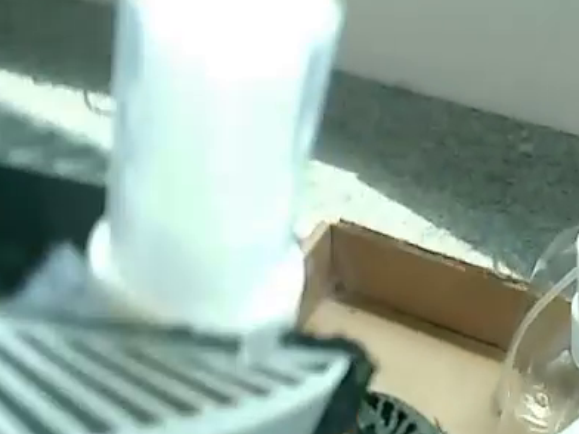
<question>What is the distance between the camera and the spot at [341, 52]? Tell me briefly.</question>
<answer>Maybe 49.3 cm.</answer>
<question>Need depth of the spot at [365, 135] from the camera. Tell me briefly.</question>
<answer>It's roughly 43.9 cm from the lens.</answer>
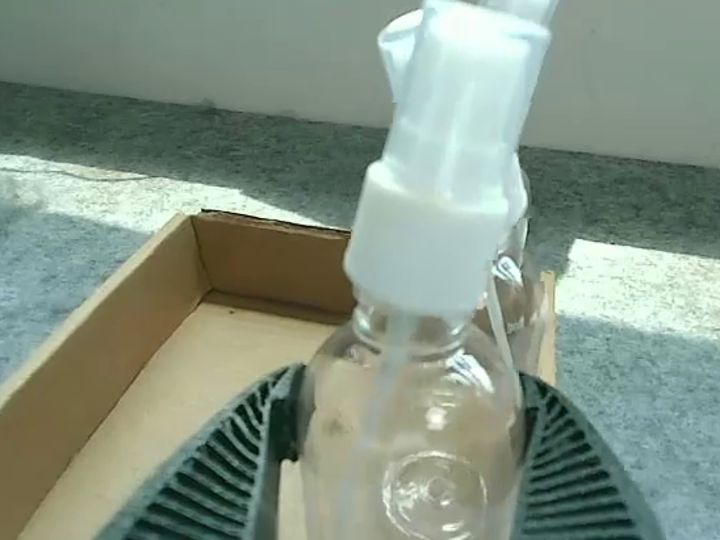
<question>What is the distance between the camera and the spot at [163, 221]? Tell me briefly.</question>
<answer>Maybe 32.4 cm.</answer>
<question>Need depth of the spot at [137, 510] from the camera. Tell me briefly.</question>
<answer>It's roughly 8.4 cm from the lens.</answer>
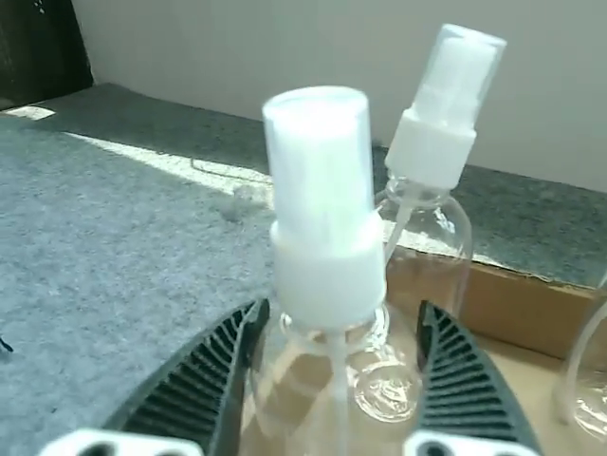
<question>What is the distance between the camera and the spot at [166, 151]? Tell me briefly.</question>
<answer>Maybe 41.8 cm.</answer>
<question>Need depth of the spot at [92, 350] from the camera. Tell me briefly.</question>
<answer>It's roughly 21.5 cm from the lens.</answer>
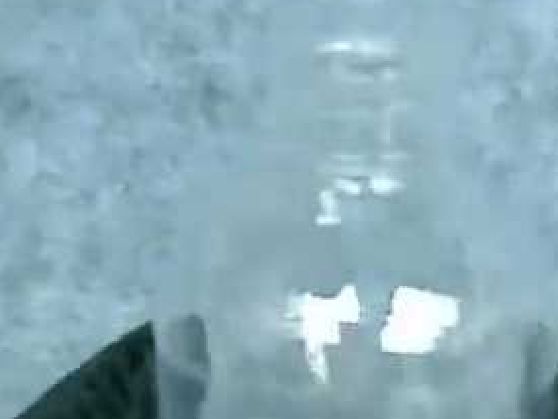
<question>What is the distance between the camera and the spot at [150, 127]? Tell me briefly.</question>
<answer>Maybe 13.8 cm.</answer>
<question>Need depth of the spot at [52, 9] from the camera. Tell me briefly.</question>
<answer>It's roughly 13.0 cm from the lens.</answer>
